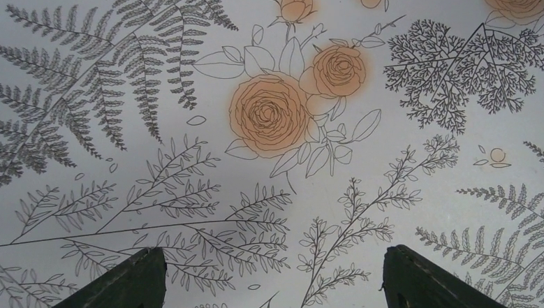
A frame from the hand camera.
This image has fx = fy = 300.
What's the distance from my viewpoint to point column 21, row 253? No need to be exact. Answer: 14 cm.
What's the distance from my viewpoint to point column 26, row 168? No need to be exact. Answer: 14 cm.
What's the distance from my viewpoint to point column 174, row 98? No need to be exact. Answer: 15 cm.
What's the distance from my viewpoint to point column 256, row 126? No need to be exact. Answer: 15 cm.
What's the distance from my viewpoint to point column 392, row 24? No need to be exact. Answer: 15 cm.
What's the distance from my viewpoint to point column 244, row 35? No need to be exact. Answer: 15 cm.
